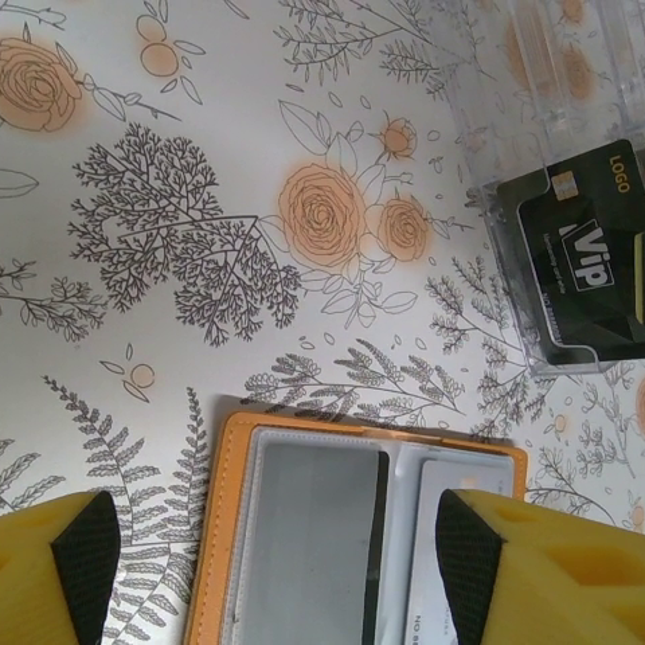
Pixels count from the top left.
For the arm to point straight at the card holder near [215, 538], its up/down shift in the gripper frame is 6 cm down.
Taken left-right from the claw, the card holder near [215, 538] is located 2 cm left.
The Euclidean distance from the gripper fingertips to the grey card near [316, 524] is 9 cm.
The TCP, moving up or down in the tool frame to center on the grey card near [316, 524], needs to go 7 cm down.
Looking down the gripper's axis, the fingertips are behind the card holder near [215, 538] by 5 cm.
